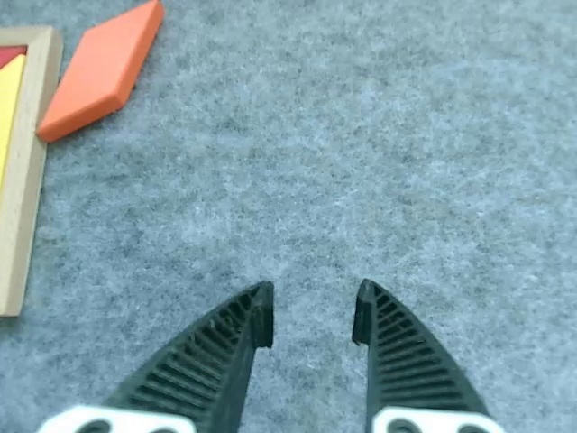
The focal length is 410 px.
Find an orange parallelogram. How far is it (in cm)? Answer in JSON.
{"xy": [101, 67], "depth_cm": 16.5}
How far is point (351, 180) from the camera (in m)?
0.16
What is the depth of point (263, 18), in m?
0.18
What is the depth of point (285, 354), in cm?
14.1
